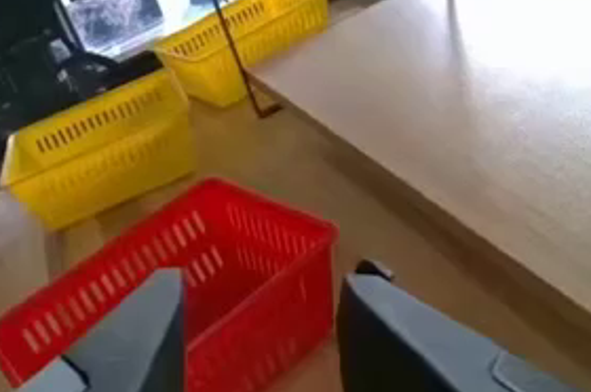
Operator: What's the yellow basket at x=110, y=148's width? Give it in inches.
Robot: 5.6 inches.
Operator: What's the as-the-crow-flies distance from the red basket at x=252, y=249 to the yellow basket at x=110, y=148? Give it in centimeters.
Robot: 18.9 centimeters.
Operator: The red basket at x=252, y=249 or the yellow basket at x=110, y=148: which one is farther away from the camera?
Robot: The yellow basket.
